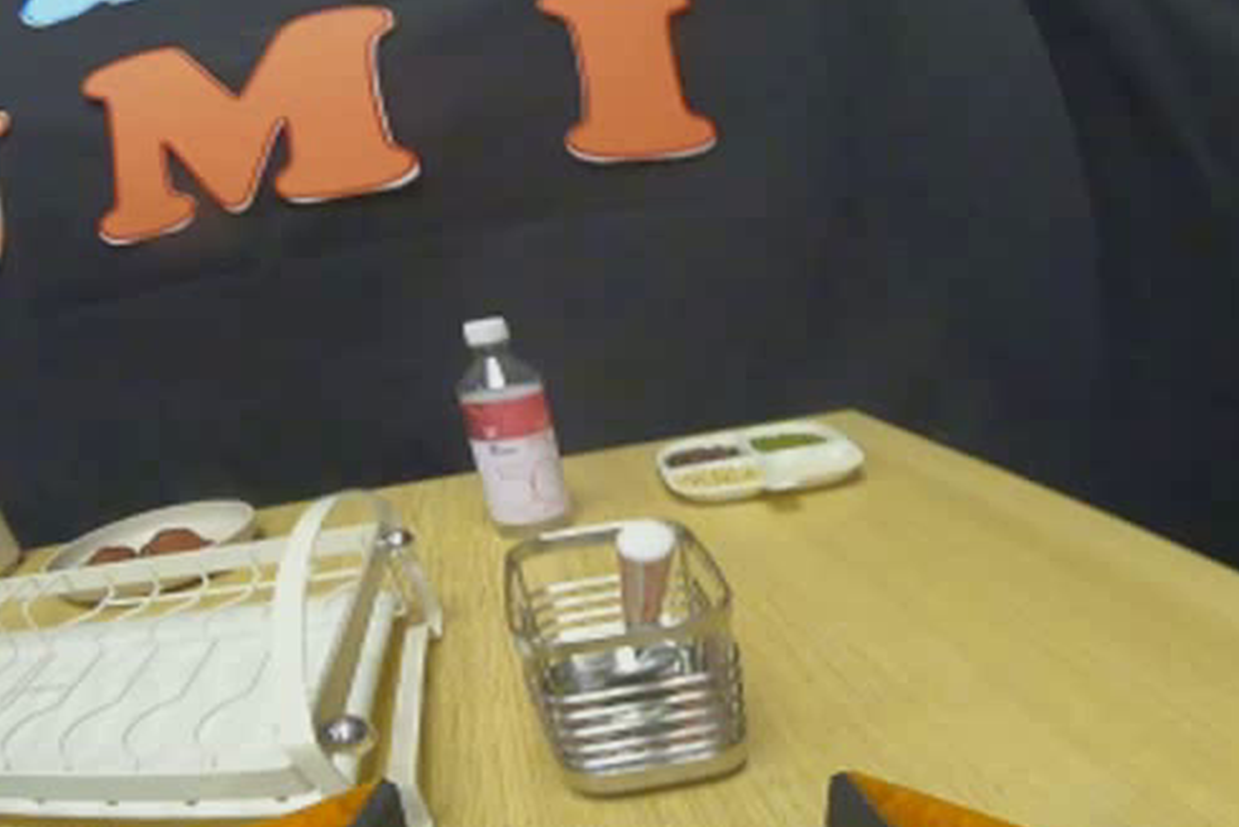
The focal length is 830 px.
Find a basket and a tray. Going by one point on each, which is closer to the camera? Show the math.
Basket: pixel (628, 658), depth ≈ 30.1 cm
Tray: pixel (757, 459), depth ≈ 65.2 cm
Depths: 30.1 < 65.2
Closer to the camera: basket
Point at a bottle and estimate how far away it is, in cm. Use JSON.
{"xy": [512, 423], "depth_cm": 56.5}
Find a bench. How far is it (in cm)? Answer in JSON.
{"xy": [1098, 684], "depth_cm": 29.2}
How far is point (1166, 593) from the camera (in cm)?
34.5
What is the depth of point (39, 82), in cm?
63.4
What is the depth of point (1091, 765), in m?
0.245
